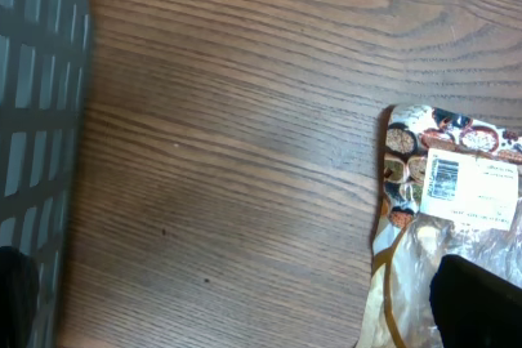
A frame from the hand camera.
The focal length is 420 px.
**how far do I still have to push forward to be even with the snack bag at pixel 516,203
Use mm.**
Approximately 127 millimeters.

**Determine if the snack bag at pixel 516,203 is positioned left of the end effector. (Y/N)**
N

